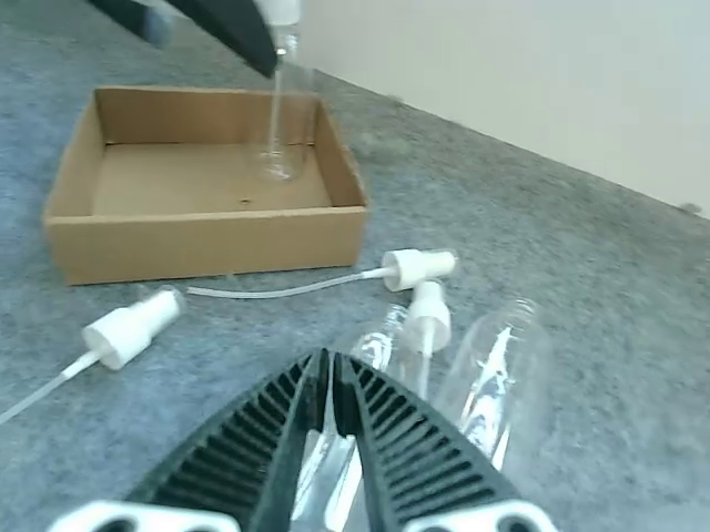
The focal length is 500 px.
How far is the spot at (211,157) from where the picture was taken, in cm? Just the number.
35.5
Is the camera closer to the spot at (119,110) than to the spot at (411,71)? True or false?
true
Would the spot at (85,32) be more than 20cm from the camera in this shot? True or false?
true
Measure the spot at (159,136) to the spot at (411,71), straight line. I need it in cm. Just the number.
22.8
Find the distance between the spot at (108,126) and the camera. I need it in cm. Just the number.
34.2
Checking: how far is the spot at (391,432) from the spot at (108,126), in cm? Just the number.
33.1
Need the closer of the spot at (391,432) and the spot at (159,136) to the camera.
spot at (391,432)
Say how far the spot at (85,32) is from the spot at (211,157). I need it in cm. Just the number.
27.1
